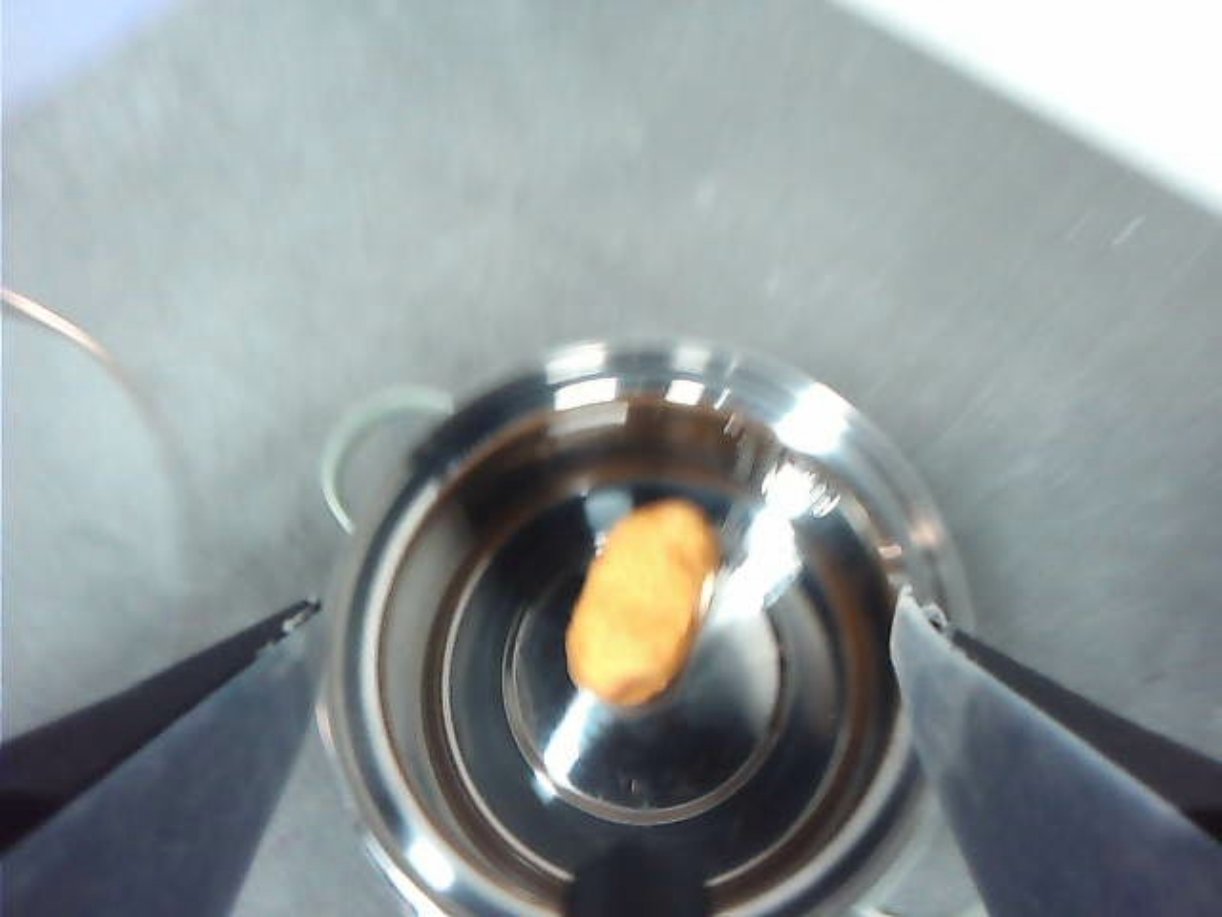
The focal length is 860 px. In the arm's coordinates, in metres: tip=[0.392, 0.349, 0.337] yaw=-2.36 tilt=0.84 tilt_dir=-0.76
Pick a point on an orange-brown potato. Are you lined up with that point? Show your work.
Orange-brown potato: at (634, 621)
Where the gripper would land if it went straight down: (641, 796)
Offset right in the image ≈ -0.002 m
Offset up in the image ≈ 0.061 m
Image right, in the arm's axes = (cos(yaw), sin(yaw)) = (cos(-2.36), sin(-2.36)) = (-0.710, -0.704)
Image up, in the arm's axes = (-sin(yaw), cos(yaw)) = (0.704, -0.710)
Move = offset right × image right + offset up × image up = -0.002 × (-0.710, -0.704) + 0.061 × (0.704, -0.710) = (0.044, -0.042) m
Goal = tip + move = (0.392, 0.349) + (0.044, -0.042) = (0.436, 0.307) m
Distance to move = √(0.044² + (-0.042)²) = 0.061 m
Lined up (within 0.02 m)? 0.061 ≥ 0.02, so no
